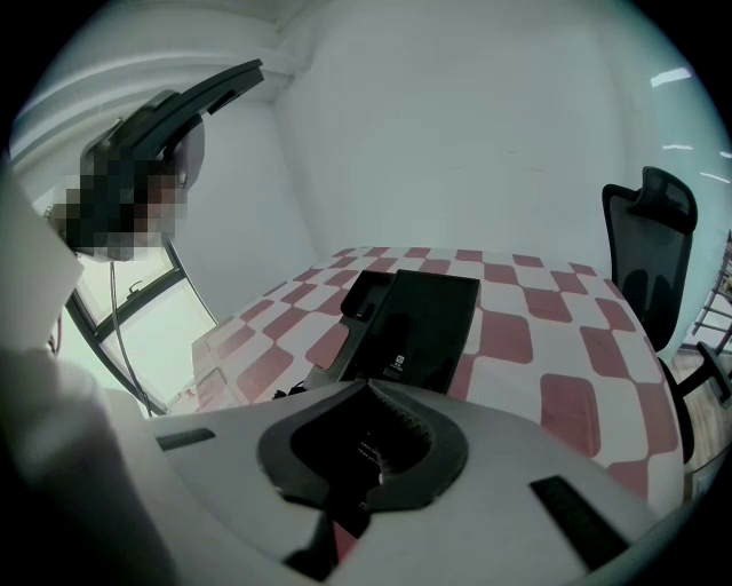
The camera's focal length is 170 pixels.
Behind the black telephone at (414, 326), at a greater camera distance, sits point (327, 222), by 1.237 m.
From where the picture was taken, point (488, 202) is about 0.708 m away.
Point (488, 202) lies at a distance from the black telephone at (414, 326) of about 0.961 m.
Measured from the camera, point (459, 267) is 0.349 m away.
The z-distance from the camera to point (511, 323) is 0.191 m.
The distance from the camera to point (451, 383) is 0.103 m.
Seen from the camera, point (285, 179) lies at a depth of 1.255 m.
